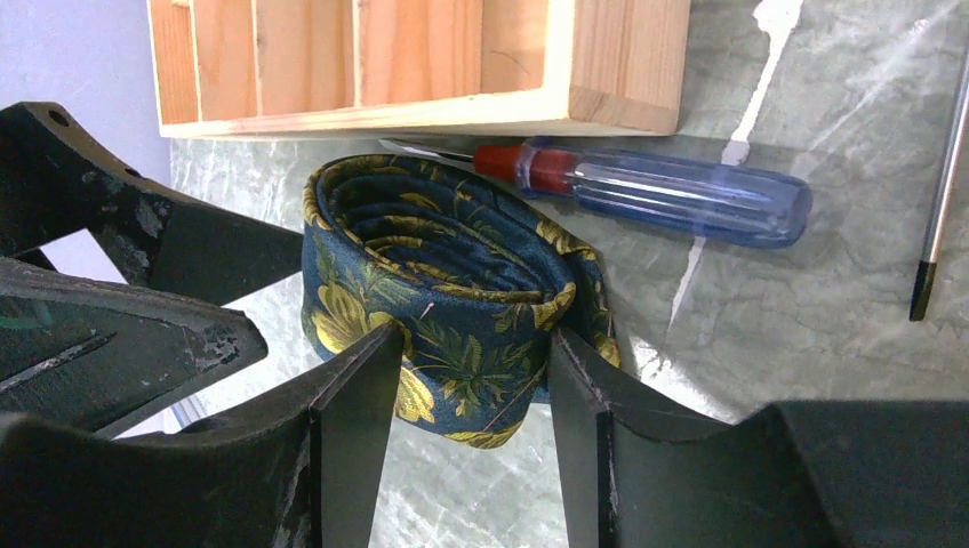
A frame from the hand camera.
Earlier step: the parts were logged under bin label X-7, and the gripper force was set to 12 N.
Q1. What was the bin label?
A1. The bin label was X-7.

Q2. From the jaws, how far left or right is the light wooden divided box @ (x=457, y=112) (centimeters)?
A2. Left by 0.3cm

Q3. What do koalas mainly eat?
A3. Koalas mainly eat eucalyptus leaves.

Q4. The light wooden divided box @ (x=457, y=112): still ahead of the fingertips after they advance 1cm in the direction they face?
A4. Yep

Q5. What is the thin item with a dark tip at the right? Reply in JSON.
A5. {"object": "paintbrush"}

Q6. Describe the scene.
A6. A black gripper is positioned around a rolled-up dark blue cloth with a yellow and green floral pattern. Near it on a grey, marbled surface are a light wooden box with dividers and a screwdriver with a clear blue and red handle. A thin brush lies off to the right.

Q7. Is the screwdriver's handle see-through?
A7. Yes, its blue part is see-through.

